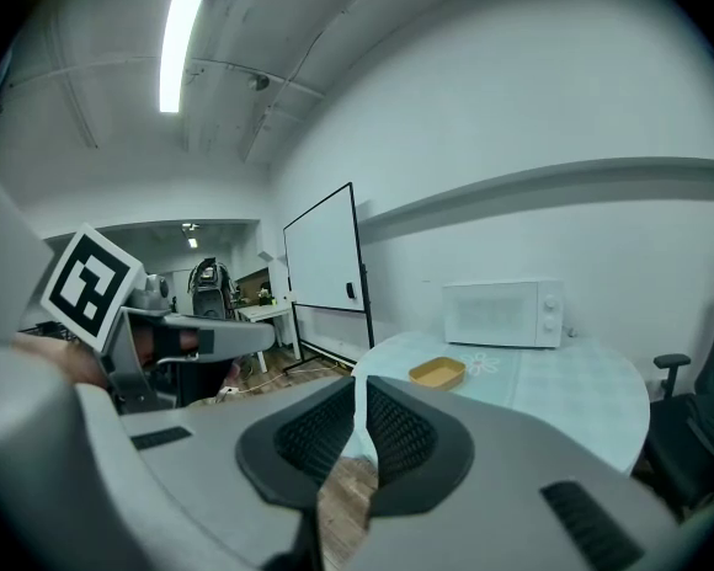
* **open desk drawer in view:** false
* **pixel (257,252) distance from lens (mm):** 2848
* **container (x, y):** (438,371)
